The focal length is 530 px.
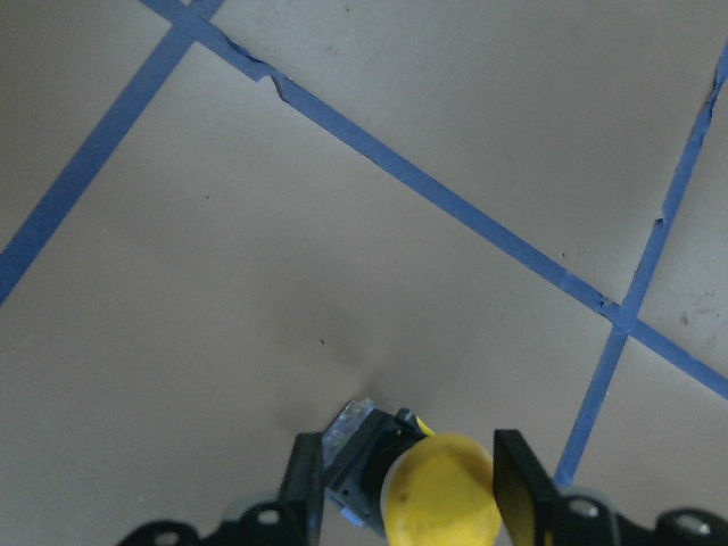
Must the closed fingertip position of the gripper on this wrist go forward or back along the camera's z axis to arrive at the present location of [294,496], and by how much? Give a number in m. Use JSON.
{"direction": "back", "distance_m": 0.039}

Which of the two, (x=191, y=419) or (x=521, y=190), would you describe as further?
(x=521, y=190)

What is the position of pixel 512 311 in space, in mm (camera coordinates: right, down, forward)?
(68, 17, 243)

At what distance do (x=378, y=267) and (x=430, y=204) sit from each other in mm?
39

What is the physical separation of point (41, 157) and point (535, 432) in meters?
0.232

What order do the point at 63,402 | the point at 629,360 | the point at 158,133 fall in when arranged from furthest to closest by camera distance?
the point at 629,360 → the point at 158,133 → the point at 63,402

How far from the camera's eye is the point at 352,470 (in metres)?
0.181

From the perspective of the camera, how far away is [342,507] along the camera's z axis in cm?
19.2

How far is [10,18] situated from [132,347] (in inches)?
5.19

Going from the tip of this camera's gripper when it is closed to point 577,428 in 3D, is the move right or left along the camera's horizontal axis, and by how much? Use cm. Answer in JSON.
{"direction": "right", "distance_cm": 8.6}

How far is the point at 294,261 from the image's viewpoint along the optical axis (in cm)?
21.7

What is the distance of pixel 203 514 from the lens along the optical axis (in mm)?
195

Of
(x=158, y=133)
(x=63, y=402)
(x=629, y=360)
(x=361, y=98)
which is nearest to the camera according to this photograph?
(x=63, y=402)

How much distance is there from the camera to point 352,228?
0.226m

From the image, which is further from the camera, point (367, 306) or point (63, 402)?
point (367, 306)

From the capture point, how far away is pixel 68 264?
0.193m

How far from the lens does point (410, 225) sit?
0.769 ft

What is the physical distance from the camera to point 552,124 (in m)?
0.263

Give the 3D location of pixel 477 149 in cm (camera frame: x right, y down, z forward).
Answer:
(5.3, -5.9, 24.9)

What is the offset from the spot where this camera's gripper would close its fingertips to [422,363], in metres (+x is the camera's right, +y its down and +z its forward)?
(0.012, -0.020, 0.067)

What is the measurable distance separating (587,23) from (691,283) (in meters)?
0.148

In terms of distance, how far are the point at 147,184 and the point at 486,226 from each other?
0.481ft

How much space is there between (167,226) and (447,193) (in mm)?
121

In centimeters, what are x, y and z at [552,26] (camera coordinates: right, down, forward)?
(9.6, -12.8, 27.1)

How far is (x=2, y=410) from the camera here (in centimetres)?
18.1

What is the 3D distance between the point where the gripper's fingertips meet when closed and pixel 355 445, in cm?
3.2

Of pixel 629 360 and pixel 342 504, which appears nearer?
pixel 342 504
